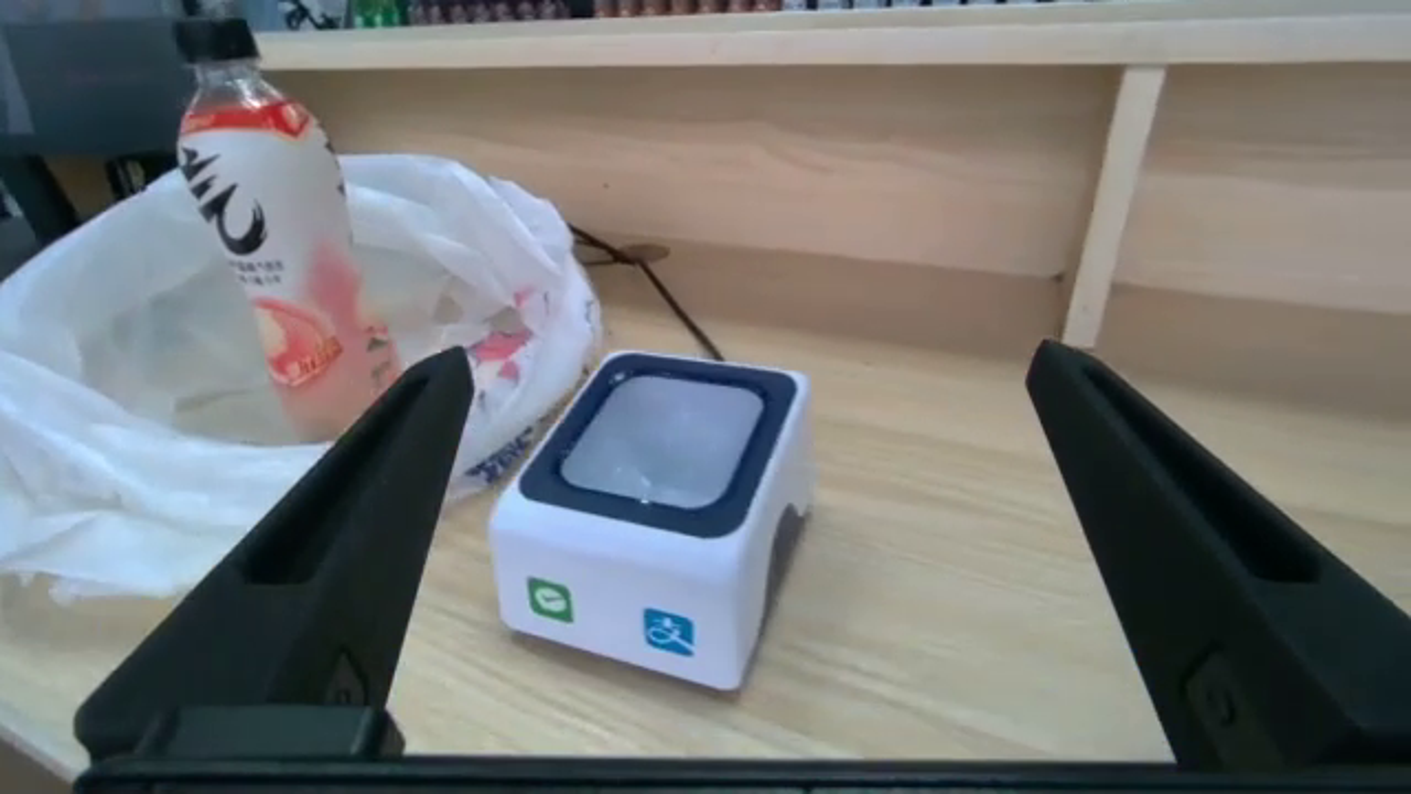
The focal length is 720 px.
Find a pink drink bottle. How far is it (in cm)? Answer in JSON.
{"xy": [274, 243], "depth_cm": 33.8}
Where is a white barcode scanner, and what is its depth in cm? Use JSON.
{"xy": [653, 519], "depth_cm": 24.1}
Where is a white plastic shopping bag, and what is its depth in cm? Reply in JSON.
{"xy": [133, 462], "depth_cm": 32.7}
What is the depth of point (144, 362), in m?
0.406
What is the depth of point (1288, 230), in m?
0.428
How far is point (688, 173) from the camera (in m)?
0.592
